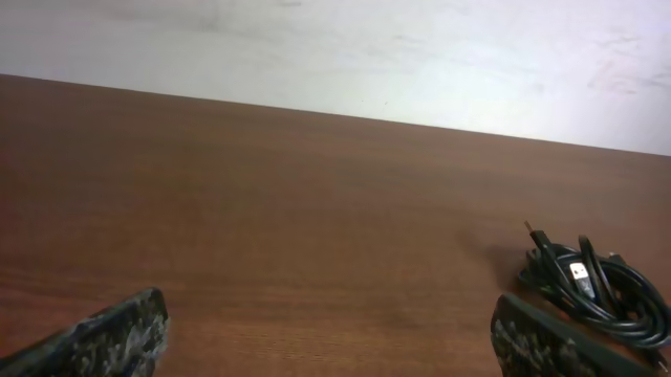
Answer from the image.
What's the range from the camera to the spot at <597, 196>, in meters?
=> Close to 0.513m.
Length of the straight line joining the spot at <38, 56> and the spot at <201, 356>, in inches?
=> I'd say 23.8in.
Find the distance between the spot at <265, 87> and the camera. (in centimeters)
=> The camera is 59.2cm from the spot at <265, 87>.
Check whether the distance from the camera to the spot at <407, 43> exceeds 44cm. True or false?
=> true
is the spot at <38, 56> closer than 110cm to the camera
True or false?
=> true
